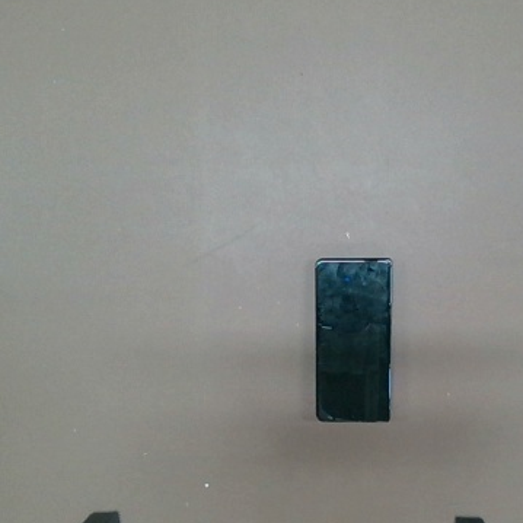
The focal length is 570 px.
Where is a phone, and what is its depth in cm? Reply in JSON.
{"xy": [353, 286], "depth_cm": 53.0}
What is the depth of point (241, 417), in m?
0.556
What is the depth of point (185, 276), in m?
0.540
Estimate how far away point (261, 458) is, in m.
0.560
